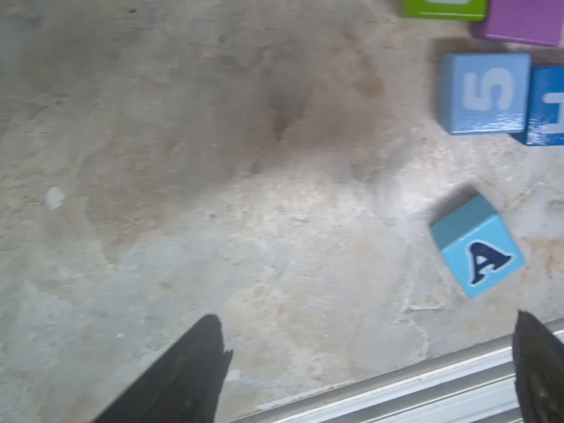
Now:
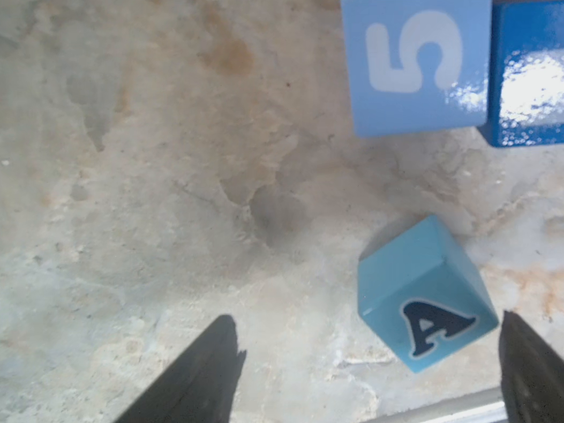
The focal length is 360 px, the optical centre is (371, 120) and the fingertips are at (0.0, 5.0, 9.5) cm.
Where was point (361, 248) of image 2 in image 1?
[432, 217]
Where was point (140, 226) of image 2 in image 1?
[290, 195]
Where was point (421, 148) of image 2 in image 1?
[476, 150]
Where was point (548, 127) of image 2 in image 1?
[555, 135]
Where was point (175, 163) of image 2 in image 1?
[324, 151]
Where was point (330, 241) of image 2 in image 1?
[412, 211]
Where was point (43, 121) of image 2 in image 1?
[248, 119]
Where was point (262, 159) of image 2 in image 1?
[379, 151]
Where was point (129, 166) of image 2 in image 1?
[294, 152]
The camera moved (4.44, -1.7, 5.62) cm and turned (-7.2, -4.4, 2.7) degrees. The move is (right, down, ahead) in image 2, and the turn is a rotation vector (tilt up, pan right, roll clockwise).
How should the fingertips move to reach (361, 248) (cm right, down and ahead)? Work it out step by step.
In image 1: (432, 217)
Lens distortion: small
With the camera's turn undone = (432, 217) rotated by (7.2, 4.4, -2.7) degrees = (462, 167)
Shift in x = 462 - 361 = 101 px
Pixels from centre = 462 - 371 = 91 px
Depth = (focal length * move right - pixels from centre * move ahead) / shift = (360 * 4.44 - 91 * 5.62) / 101 = (1598.4 - 511.42) / 101 = 1086.98 / 101 = 10.8 cm
Right of the camera: about -0.3 cm
Down from the camera: about 3.6 cm
From the fingertips = (right, down, depth) - fingertips = (-0.3, 3.6, 10.8) - (0.0, 5.0, 9.5) = (-0.3, -1.4, 1.3) cm
If I closed now, would that point be between the fingertips? no
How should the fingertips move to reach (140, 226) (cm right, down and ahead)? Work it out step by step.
In image 1: (290, 195)
Lens distortion: small
With the camera's turn undone = (290, 195) rotated by (7.2, 4.4, -2.7) degrees = (322, 151)
Shift in x = 322 - 140 = 182 px
Pixels from centre = 322 - 371 = -49 px
Depth = (focal length * move right - pixels from centre * move ahead) / shift = (360 * 4.44 - (-49) * 5.62) / 182 = (1598.4 - (-275.38)) / 182 = 1873.78 / 182 = 10.3 cm
Right of the camera: about -6.6 cm
Down from the camera: about 2.8 cm
From the fingertips = (right, down, depth) - fingertips = (-6.6, 2.8, 10.3) - (0.0, 5.0, 9.5) = (-6.6, -2.2, 0.8) cm
If I closed now, would that point be between the fingertips? no
